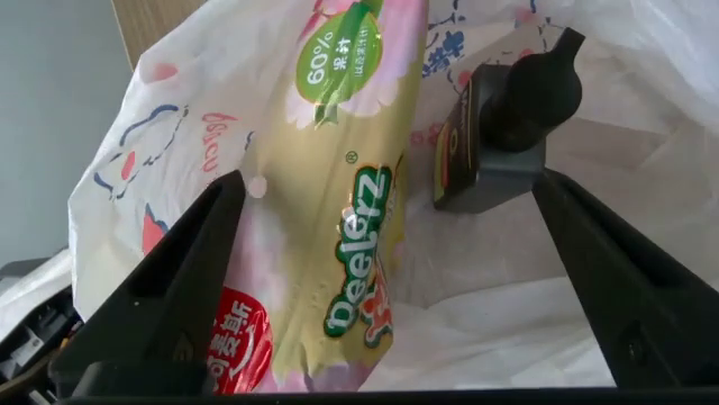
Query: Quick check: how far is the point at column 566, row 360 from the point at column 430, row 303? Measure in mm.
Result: 89
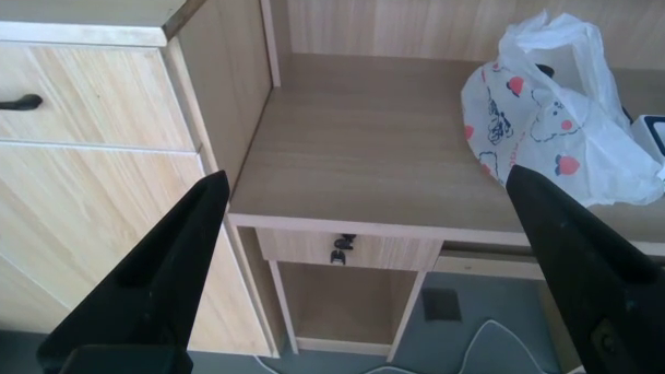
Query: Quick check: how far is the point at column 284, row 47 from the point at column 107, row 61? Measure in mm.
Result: 376
